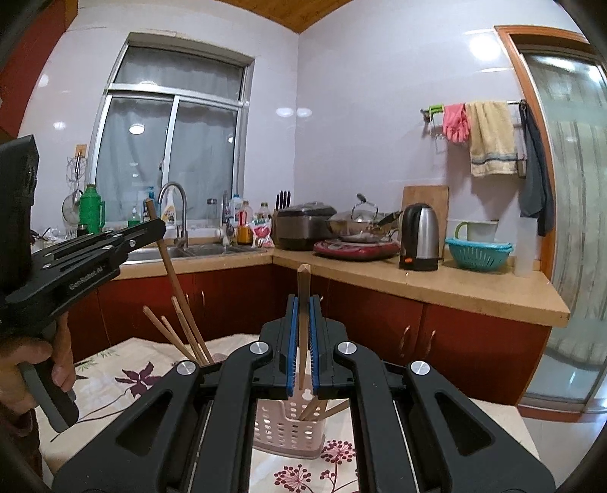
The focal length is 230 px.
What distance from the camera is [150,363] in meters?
0.446

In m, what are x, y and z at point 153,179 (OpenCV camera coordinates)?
(-1.026, -0.446, 1.320)

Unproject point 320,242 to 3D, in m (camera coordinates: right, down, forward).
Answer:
(0.076, -0.011, 1.109)

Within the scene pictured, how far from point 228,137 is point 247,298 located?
1297 millimetres

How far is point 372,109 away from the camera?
1241 millimetres

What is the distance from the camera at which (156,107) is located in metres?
1.239

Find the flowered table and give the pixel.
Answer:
(114, 375)

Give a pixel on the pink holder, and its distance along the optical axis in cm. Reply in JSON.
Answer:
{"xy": [288, 428], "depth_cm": 24.6}

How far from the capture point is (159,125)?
4.208 ft

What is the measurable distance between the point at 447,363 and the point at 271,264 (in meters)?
0.851

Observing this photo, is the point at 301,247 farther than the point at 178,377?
Yes

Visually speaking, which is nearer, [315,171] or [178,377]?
[178,377]

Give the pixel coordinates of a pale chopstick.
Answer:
[304,322]

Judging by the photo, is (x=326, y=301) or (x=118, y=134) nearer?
(x=326, y=301)

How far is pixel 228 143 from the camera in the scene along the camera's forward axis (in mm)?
1656

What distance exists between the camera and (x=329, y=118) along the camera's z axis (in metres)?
1.522

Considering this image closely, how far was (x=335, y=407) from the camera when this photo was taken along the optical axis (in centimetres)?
21.4

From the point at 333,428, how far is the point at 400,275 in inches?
20.28

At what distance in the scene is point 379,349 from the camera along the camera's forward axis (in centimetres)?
66.1

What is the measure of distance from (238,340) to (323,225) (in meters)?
0.722
